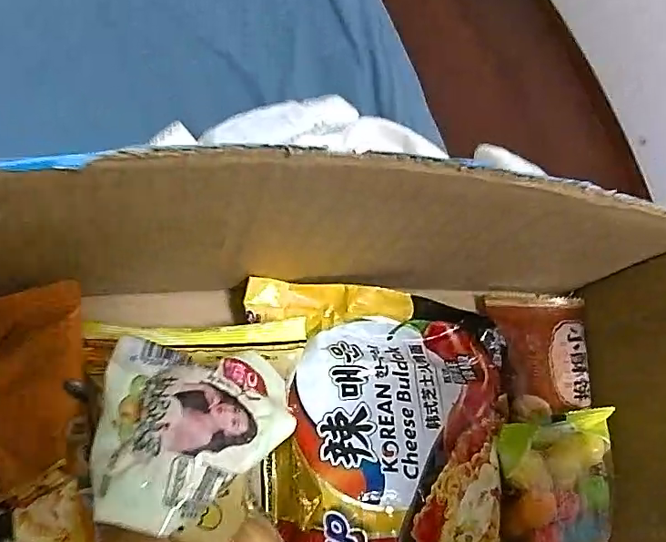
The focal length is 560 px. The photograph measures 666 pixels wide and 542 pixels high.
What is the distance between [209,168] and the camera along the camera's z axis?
0.466ft

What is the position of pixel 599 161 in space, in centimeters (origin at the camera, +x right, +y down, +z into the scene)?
(90.0, -40.0, 170.6)

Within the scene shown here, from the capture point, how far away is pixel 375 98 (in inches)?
30.10

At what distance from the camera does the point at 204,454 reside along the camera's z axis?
0.152 metres

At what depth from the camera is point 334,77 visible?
0.770 meters

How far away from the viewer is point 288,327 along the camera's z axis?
20.8 centimetres

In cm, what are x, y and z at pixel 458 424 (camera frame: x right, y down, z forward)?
(5.2, 5.9, 21.7)

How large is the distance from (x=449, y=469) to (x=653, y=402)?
0.376 ft

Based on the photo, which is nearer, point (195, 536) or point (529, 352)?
point (195, 536)

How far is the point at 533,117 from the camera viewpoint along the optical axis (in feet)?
5.408

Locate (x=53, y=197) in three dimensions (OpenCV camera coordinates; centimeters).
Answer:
(-7.3, -2.3, 13.7)

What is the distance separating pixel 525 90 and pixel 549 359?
5.389 ft

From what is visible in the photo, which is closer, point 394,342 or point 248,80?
point 394,342

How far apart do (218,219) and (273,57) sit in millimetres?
650

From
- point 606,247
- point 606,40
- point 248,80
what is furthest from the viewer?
point 606,40

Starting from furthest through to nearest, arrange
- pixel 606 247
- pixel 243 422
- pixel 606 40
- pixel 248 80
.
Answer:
pixel 606 40 > pixel 248 80 > pixel 606 247 > pixel 243 422

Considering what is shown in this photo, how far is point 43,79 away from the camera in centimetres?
63.0

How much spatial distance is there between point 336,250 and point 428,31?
162.2 centimetres

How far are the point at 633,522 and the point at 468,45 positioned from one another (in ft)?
5.523

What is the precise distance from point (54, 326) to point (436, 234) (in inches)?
5.53

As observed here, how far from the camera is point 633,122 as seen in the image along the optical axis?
168.3cm

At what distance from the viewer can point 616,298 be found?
0.263 meters
